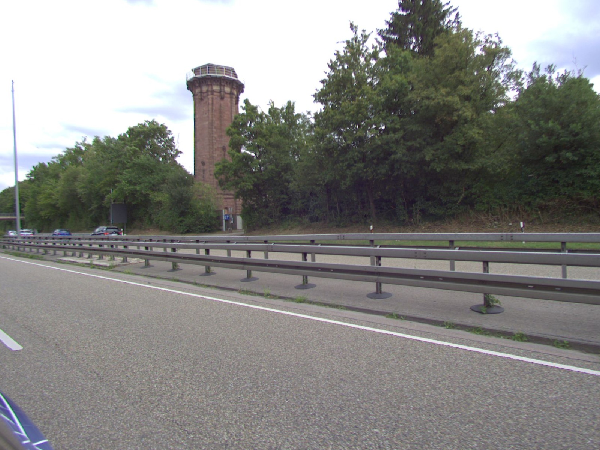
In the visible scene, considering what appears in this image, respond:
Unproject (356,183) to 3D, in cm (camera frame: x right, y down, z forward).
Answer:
(415, -297, 2750)

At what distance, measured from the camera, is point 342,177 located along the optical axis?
3109cm

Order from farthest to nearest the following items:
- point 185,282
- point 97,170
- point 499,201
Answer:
point 97,170, point 499,201, point 185,282

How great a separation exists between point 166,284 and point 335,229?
19689 mm

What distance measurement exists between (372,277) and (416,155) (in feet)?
59.2

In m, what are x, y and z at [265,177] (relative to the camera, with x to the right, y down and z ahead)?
(-2.97, -4.07, 32.76)

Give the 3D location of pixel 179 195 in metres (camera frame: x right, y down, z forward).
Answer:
(-14.50, -3.40, 45.48)

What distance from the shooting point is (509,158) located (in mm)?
20425

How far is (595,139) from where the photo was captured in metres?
18.3

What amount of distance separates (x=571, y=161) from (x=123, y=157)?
190 feet

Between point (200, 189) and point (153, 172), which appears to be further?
point (153, 172)

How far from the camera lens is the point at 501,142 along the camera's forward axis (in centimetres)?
2187

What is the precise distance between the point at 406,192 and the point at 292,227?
10350 millimetres

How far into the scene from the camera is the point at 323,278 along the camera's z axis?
310 inches

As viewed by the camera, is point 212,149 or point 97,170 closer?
point 212,149

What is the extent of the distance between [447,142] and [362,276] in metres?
17.2

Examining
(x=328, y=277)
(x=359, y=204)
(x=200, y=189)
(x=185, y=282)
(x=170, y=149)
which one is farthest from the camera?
(x=170, y=149)

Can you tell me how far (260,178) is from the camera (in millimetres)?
32661

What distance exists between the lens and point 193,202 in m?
49.1

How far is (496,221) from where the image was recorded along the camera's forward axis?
21874 mm

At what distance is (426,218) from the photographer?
25.4 meters

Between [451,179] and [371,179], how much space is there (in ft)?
17.2

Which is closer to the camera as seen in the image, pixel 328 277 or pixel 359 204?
pixel 328 277
